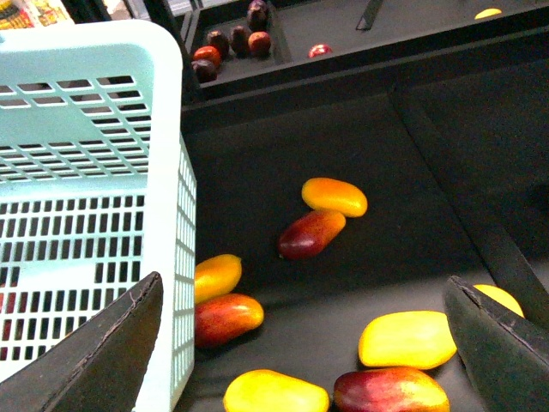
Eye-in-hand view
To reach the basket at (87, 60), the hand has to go left.
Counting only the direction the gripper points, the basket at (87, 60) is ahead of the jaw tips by 7 inches.
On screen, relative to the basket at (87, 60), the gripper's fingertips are lower.
